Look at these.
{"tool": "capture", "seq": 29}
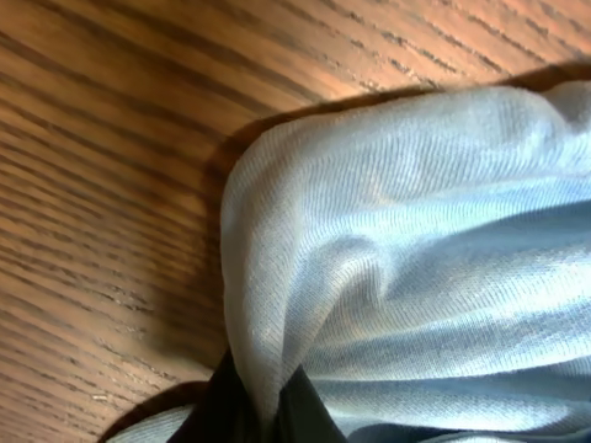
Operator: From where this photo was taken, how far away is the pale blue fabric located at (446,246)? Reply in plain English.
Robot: From the viewpoint of this photo, the pale blue fabric located at (446,246) is 0.092 metres away.
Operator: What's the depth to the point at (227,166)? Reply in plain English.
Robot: The point at (227,166) lies at roughly 0.084 metres from the camera.
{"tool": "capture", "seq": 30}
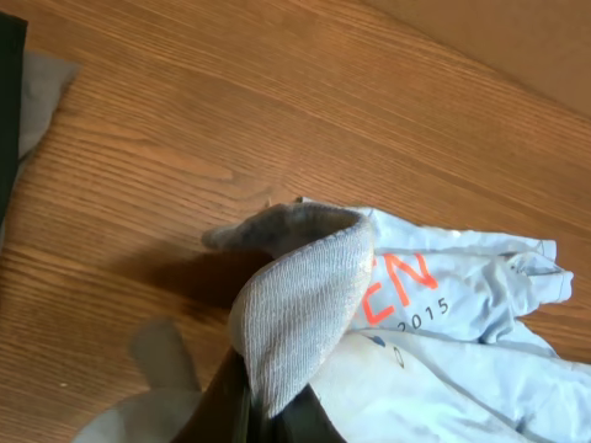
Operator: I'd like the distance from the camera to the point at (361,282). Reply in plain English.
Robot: Looking through the camera, the point at (361,282) is about 0.097 metres away.
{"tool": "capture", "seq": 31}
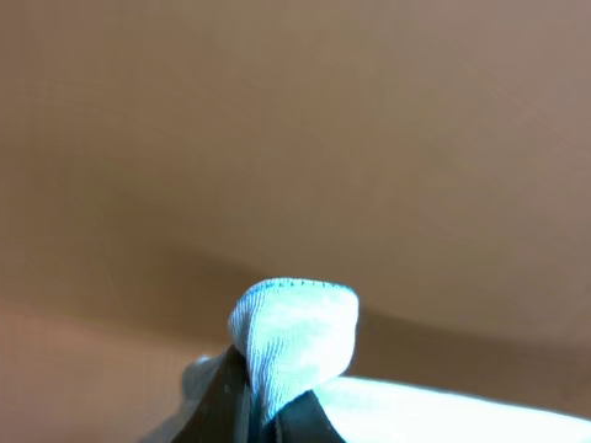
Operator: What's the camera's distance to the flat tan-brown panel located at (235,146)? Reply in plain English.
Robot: The flat tan-brown panel located at (235,146) has a depth from the camera of 0.314 metres.
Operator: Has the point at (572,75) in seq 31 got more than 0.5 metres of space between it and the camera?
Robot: no
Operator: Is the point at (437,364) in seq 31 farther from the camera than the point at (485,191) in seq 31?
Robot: yes
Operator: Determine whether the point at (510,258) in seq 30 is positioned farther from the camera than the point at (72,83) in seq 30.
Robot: yes
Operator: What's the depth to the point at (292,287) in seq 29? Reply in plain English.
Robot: The point at (292,287) in seq 29 lies at roughly 0.086 metres from the camera.
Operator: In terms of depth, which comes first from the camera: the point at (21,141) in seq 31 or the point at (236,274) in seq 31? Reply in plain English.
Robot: From the camera's viewpoint, the closer of the point at (21,141) in seq 31 and the point at (236,274) in seq 31 is the point at (21,141) in seq 31.
